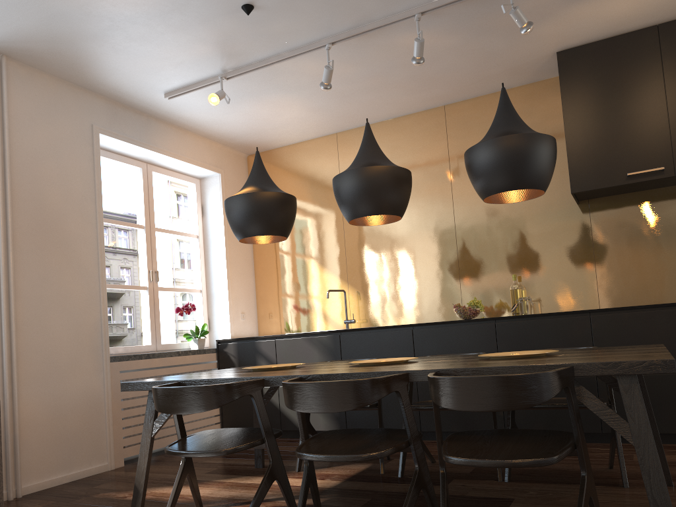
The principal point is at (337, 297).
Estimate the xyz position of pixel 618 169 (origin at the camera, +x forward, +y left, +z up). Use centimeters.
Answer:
(405, -194, 88)

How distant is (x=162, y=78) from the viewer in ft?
13.9

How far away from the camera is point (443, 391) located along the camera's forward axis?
6.43 feet

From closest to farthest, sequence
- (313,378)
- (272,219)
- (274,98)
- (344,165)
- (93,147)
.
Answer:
(313,378), (272,219), (93,147), (274,98), (344,165)

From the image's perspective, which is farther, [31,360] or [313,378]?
[31,360]

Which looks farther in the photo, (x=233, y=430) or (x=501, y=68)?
(x=501, y=68)

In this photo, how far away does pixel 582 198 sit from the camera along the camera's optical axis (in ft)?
14.8

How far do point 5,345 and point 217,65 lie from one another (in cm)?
232

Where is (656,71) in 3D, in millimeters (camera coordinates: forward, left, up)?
(3955, -2158, 1530)

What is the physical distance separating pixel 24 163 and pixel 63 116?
0.52 m

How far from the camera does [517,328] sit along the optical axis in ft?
13.5

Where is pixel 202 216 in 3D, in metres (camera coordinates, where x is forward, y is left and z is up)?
(5.75, 1.34, 0.80)

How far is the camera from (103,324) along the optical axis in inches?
167

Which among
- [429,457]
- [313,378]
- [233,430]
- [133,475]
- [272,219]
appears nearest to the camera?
[313,378]

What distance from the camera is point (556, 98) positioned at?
4.70 metres

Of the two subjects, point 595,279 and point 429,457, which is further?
point 595,279

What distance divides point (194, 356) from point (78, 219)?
5.02 ft

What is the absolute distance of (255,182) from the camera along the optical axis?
3.25 metres

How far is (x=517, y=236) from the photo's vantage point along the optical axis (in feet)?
15.8

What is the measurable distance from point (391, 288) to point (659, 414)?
7.82 ft

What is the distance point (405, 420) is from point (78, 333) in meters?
2.76

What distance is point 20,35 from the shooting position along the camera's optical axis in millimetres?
3541

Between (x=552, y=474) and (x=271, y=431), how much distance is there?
1601 millimetres
